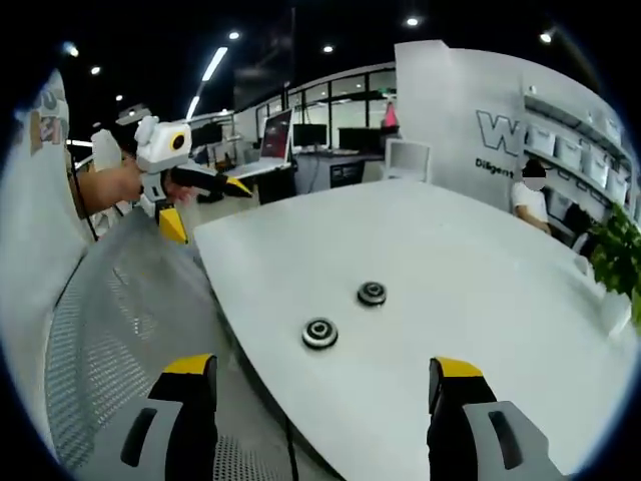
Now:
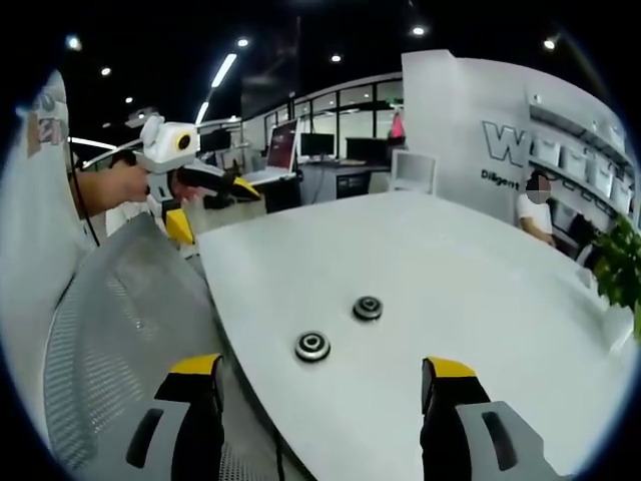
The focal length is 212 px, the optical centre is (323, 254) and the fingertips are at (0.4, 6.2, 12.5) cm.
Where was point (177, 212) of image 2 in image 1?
[170, 212]
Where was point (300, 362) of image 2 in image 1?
[308, 349]
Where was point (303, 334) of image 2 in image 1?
[310, 321]
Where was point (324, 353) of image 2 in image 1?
[331, 340]
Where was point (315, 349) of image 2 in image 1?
[323, 336]
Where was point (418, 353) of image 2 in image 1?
[424, 338]
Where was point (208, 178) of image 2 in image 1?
[201, 178]
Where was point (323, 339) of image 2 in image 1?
[330, 326]
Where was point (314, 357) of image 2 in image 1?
[322, 344]
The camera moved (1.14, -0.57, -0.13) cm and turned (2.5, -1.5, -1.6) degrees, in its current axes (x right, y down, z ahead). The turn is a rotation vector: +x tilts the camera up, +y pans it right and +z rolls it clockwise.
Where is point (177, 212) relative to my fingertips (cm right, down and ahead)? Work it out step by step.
Same point in image 1: (170, 212)
Lens distortion: too large to triangulate
Estimated depth ≈ 21.3 cm
Right of the camera ≈ -17.9 cm
Down from the camera ≈ -5.1 cm
From the fingertips = (right, down, depth) - fingertips = (-17.9, -5.1, 21.3) - (0.4, 6.2, 12.5) = (-18.3, -11.3, 8.8) cm
Would closing now pinch that exact spot? no
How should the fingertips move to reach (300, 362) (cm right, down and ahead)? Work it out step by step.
Same point in image 1: (308, 349)
Lens distortion: small
With the camera's turn undone = (308, 349) rotated by (-2.5, 1.5, 1.6) degrees = (310, 360)
Disparity in x = 310 - 300 = 10 px
Pixels from centre = 310 - 323 = -13 px
Depth = (focal length × move right - pixels from centre × move ahead) / disparity = (212 × 1.14 - (-13) × (-0.13)) / 10 = (241.68 - 1.69) / 10 = 239.99 / 10 = 24.0 cm
Right of the camera ≈ -2.8 cm
Down from the camera ≈ 13.5 cm
From the fingertips = (right, down, depth) - fingertips = (-2.8, 13.5, 24.0) - (0.4, 6.2, 12.5) = (-3.2, 7.3, 11.5) cm
Would closing now pinch that exact spot? no
